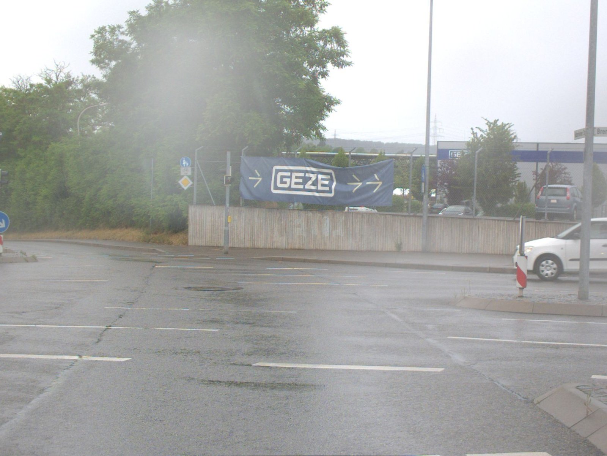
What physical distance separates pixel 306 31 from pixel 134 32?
10.5 meters

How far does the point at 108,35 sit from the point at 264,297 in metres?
39.8

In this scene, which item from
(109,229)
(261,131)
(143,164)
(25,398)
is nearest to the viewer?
(25,398)

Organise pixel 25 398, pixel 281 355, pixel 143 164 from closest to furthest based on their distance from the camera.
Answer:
pixel 25 398 → pixel 281 355 → pixel 143 164

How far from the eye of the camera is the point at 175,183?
177 ft

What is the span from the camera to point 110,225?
70.6m

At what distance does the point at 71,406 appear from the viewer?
9812 millimetres

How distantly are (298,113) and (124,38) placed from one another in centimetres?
1319

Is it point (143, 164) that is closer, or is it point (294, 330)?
point (294, 330)

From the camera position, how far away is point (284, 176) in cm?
4467

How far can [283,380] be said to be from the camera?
37.4 ft

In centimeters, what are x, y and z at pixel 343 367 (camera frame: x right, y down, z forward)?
(37, 131, 1228)

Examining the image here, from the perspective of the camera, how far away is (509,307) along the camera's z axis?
19.6 meters

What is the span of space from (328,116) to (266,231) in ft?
24.2

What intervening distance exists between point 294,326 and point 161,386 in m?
5.33

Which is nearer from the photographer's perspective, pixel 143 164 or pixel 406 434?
pixel 406 434

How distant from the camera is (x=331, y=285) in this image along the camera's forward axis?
25816mm

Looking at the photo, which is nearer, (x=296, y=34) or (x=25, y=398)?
(x=25, y=398)

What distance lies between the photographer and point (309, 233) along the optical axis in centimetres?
4385

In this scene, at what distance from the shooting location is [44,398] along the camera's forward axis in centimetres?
1037

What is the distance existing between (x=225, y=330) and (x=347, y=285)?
9921 millimetres

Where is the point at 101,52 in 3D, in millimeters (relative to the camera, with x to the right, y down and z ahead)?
(-9162, -7920, 59114)

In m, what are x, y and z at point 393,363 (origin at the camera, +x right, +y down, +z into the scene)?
(0.89, 1.32, 12.76)
